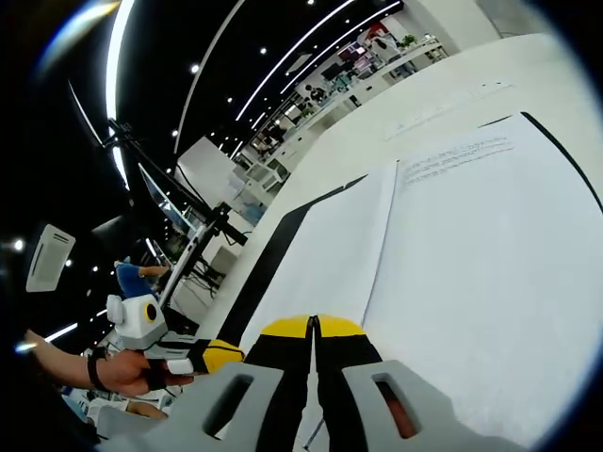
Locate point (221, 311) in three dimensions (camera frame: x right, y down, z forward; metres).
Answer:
(-0.180, 0.167, 0.362)

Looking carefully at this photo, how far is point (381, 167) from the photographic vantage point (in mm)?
252

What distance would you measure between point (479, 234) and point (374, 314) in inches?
3.49

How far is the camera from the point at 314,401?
0.100 metres

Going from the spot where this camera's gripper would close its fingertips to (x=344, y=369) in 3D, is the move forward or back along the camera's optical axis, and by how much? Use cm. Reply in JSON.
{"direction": "back", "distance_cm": 6.8}

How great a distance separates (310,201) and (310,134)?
7.491 ft

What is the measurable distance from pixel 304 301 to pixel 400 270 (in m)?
0.103

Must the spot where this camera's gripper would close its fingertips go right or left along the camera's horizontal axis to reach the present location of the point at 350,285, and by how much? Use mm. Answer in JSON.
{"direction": "right", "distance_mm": 30}

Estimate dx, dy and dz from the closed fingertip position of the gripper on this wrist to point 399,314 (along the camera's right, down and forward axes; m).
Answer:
(0.052, -0.009, -0.018)

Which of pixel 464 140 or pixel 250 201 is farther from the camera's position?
pixel 250 201

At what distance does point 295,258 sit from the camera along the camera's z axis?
0.275 m

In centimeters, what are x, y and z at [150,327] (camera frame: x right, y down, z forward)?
(-20.9, 12.7, 17.7)

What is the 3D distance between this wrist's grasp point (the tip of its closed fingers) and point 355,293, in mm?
42

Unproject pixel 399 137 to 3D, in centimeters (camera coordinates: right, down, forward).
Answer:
(15.3, -15.6, 28.4)

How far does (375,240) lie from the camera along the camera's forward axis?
0.564 ft

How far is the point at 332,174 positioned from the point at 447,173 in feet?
0.910

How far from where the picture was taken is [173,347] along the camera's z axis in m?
0.190

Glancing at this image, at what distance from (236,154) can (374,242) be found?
5.767 m

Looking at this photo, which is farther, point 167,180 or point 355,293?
point 167,180

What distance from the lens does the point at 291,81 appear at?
15.362 ft

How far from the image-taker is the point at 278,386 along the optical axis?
49mm

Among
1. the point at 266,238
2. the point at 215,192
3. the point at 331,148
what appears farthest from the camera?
the point at 215,192

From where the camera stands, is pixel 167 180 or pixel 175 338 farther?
pixel 167 180

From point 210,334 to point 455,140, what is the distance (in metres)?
0.508

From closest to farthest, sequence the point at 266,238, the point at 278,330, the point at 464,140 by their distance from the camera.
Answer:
the point at 278,330
the point at 464,140
the point at 266,238

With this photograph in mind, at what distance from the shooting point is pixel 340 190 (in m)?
0.317

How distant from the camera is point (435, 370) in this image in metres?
0.066
